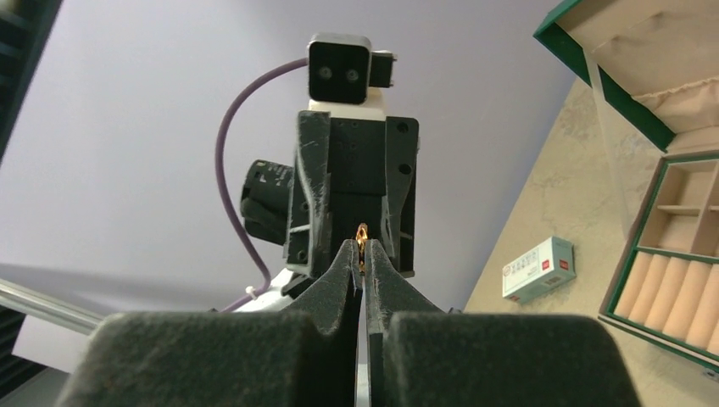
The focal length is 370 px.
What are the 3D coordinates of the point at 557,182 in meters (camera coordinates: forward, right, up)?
(0.595, 0.311, 0.044)

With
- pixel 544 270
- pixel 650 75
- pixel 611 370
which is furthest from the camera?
pixel 544 270

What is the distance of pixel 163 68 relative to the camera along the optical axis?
0.66 m

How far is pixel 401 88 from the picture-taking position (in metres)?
0.69

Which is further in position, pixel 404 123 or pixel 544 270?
pixel 544 270

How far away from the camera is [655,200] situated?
333 mm

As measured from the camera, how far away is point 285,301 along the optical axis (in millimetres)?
361

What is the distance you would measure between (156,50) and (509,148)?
26.73 inches

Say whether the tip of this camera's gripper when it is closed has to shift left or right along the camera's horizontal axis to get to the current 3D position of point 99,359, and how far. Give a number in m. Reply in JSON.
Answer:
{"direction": "left", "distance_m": 0.022}

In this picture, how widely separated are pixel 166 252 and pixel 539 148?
756mm

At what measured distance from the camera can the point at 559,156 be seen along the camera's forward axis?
0.62 metres

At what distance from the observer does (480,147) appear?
71.0cm

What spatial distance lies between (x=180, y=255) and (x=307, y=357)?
0.78 metres

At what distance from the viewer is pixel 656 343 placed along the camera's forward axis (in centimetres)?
28.2

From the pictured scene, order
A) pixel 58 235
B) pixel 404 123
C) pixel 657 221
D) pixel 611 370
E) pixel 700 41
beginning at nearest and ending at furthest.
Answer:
pixel 611 370, pixel 404 123, pixel 700 41, pixel 657 221, pixel 58 235

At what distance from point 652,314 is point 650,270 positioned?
0.04 meters

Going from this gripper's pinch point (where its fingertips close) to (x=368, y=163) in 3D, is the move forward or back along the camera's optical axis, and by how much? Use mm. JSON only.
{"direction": "forward", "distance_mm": 90}

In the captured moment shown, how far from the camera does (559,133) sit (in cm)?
65.0

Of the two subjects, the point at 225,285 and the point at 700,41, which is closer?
the point at 700,41

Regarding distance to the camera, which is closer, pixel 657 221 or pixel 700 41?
pixel 700 41

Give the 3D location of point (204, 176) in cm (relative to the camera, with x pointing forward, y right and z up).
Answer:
(69.8, -30.7, 6.3)

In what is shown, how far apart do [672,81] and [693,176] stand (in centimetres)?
8.9

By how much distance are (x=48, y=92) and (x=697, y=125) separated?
0.94 m

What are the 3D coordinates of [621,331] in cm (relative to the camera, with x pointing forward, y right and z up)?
(38.0, 26.6, -12.8)

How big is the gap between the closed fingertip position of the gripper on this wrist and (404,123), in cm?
11.4

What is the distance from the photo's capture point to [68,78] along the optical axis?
65.7 centimetres

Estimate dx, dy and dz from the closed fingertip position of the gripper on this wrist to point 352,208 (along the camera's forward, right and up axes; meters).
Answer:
(0.086, -0.007, 0.016)
